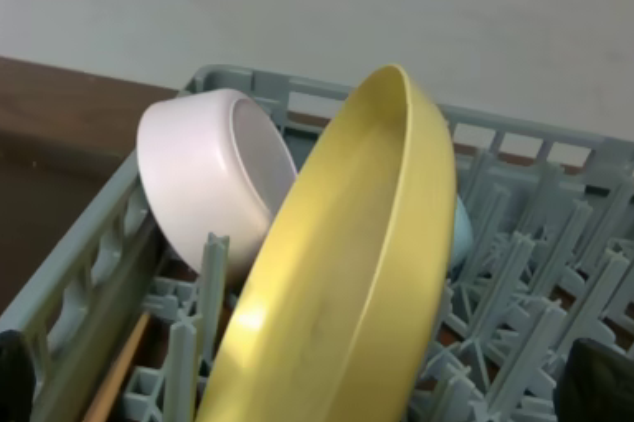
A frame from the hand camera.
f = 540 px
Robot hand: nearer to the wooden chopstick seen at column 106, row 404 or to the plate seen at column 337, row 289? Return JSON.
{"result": "plate"}
